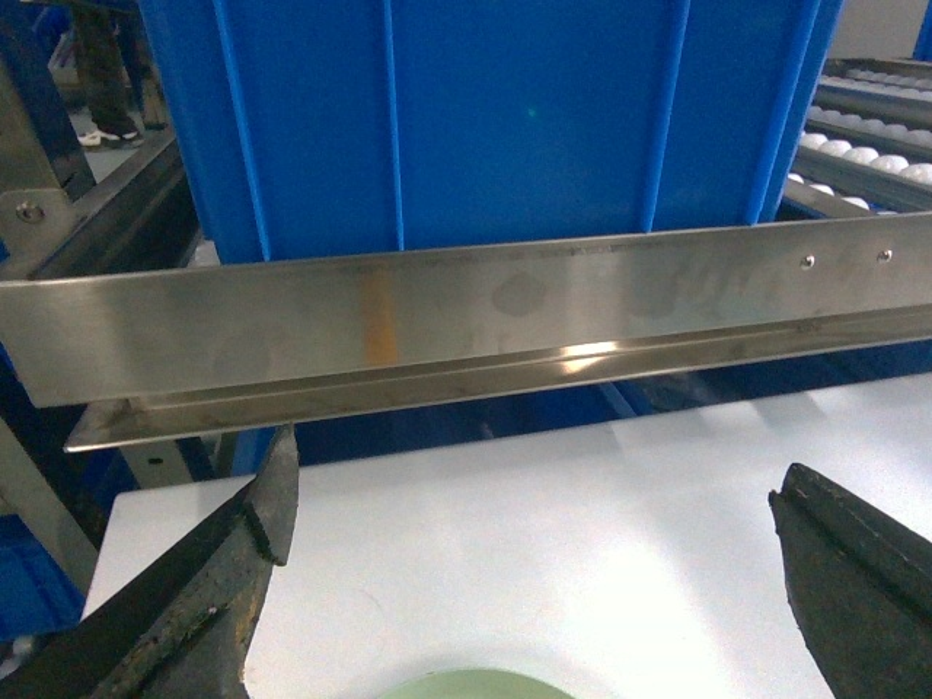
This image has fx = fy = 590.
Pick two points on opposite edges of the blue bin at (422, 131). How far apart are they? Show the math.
Actual size ≈ 31.3 cm
Opposite edges: (178, 131), (798, 131)
Apparent size = 798 - 178 = 620 px
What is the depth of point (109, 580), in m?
0.344
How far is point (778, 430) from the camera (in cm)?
45.7
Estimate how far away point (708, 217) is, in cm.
33.0
